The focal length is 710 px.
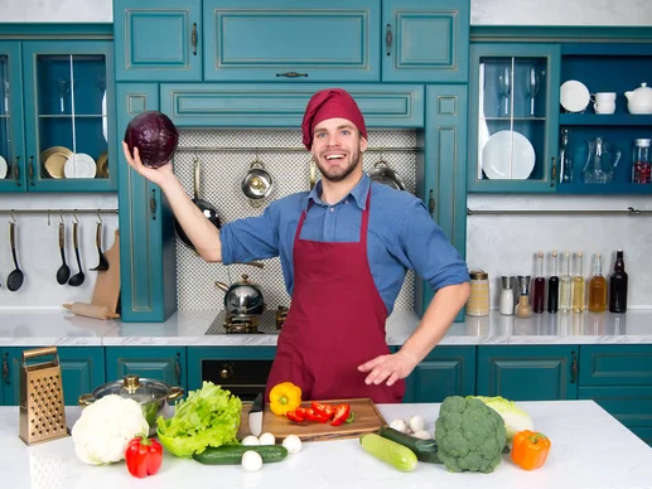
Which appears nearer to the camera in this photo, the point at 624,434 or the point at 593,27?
the point at 624,434

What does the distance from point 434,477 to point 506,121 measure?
8.40ft

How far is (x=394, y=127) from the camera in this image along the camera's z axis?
3.50 metres

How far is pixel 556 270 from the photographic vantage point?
4025mm

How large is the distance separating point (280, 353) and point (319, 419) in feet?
2.06

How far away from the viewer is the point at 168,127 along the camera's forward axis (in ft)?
6.85

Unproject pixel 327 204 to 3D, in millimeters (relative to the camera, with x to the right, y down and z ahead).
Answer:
(4, -137, 2455)

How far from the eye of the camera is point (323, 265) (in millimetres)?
2416

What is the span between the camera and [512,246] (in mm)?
4042

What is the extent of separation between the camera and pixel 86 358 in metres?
3.30

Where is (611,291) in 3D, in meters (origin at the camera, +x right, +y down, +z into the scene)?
(1.57, 0.26, 3.91)

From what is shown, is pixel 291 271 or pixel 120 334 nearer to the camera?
pixel 291 271

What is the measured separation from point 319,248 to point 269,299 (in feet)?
5.31

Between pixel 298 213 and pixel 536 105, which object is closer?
pixel 298 213

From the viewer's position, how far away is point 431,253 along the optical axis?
7.54 feet

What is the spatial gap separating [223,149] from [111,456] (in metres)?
2.48

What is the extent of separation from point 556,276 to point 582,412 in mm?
1934

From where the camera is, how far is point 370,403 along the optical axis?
2.02 metres

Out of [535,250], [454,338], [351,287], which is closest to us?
[351,287]

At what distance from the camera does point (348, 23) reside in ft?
11.1

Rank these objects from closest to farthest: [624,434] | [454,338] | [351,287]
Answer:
[624,434] < [351,287] < [454,338]

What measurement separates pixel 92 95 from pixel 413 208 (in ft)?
6.99

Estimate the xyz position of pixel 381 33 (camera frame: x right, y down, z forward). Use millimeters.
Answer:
(265, -1010, 3402)
